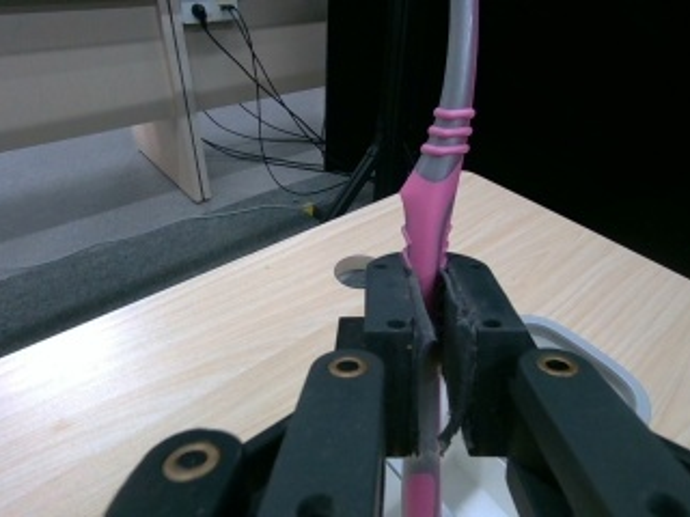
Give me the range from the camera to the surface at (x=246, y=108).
around 2067 mm
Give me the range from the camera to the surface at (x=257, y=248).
around 1510 mm
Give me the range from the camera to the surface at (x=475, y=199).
around 541 mm
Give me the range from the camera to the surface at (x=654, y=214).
around 830 mm
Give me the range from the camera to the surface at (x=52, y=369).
around 341 mm
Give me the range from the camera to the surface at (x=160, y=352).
around 355 mm
